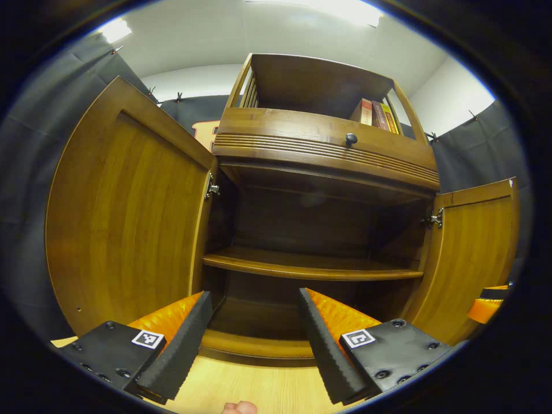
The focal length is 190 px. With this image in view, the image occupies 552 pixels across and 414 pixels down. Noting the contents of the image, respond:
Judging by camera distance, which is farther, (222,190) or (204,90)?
(204,90)

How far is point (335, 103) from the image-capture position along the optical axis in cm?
75.8

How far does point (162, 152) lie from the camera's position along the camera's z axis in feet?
0.61

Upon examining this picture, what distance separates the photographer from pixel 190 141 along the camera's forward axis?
0.24 m

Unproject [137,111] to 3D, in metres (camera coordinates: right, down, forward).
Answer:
(-0.137, -0.114, 0.124)

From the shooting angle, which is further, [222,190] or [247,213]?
[247,213]

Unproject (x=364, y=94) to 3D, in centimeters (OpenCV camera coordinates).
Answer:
(43.3, -58.8, 63.4)

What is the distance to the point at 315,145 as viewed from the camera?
13.82 inches

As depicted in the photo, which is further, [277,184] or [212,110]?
[212,110]

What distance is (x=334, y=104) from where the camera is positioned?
764 mm

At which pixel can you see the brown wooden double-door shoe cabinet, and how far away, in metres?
(311, 230), 0.676 metres

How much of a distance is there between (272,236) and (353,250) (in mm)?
334

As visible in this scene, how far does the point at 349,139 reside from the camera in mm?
341

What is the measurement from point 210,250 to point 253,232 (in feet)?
0.90

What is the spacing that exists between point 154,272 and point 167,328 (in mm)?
169

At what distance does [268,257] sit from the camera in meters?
0.46

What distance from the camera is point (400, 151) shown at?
358mm

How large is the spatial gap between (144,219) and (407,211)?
629 millimetres
